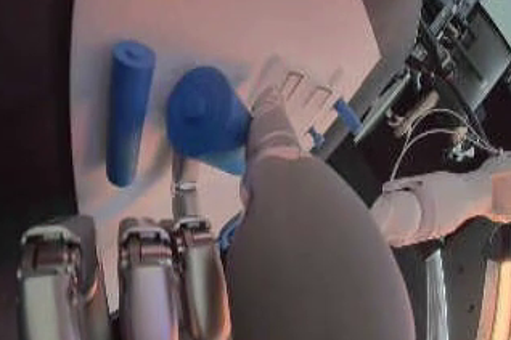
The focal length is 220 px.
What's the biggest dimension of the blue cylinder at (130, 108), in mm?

49 millimetres.

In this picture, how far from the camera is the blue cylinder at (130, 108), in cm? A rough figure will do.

6 centimetres.

